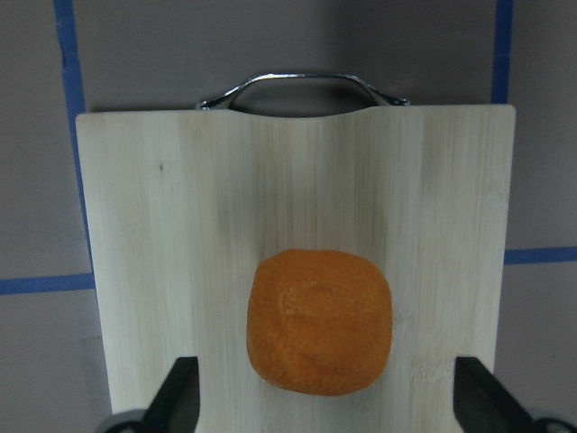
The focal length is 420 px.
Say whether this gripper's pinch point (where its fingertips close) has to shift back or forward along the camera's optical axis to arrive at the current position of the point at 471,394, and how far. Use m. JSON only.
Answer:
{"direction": "back", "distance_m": 0.029}

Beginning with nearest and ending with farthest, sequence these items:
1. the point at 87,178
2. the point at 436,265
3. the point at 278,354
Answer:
1. the point at 278,354
2. the point at 87,178
3. the point at 436,265

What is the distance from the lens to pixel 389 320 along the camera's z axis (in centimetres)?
19.4

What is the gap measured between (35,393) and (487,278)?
0.960ft

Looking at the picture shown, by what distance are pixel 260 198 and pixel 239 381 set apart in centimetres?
11.5

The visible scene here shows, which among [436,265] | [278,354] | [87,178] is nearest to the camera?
[278,354]

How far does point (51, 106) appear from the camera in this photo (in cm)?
23.0

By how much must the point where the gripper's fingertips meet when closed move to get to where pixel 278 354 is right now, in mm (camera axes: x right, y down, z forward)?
(-18, 3, 23)

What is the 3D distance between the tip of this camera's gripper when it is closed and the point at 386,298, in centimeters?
5.2

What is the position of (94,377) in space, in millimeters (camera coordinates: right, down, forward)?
(-125, 101, 266)

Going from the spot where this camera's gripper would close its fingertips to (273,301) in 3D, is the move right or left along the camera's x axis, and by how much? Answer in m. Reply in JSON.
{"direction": "left", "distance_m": 0.020}

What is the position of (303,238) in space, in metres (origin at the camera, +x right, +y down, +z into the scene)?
(0.007, 0.012, 0.241)

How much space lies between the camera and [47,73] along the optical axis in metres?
0.226

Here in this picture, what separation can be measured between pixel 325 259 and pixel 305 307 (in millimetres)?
28

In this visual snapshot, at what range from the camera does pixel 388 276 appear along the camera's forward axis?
249 millimetres

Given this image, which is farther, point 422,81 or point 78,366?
point 78,366

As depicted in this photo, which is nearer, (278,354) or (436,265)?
(278,354)

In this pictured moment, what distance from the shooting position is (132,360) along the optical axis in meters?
0.251

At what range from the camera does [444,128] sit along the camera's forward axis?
0.768 ft

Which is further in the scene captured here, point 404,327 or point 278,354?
point 404,327

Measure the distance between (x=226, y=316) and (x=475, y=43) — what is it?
0.694 feet

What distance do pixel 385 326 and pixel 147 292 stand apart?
13.6 centimetres

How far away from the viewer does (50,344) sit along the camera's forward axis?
0.851ft

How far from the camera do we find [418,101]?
9.44 inches

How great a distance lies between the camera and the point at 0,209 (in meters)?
0.240

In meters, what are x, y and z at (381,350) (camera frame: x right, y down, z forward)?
(0.041, 0.060, 0.188)

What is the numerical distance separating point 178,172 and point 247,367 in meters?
0.125
